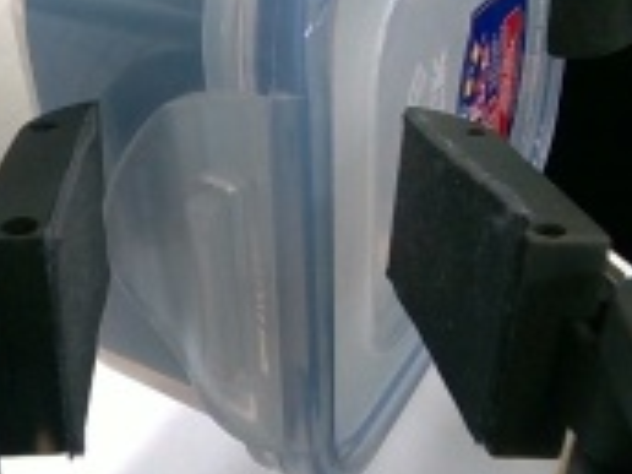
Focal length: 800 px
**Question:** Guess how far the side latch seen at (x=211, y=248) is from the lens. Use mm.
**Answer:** I'd say 113 millimetres.

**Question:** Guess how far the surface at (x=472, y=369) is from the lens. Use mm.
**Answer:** I'd say 91 millimetres.

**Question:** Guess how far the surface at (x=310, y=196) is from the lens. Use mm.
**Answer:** I'd say 104 millimetres.

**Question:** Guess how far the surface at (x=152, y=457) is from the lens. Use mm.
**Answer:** I'd say 311 millimetres.

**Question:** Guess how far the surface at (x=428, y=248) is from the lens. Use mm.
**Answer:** I'd say 102 millimetres.

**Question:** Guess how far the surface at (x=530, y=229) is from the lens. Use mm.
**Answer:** I'd say 80 millimetres.

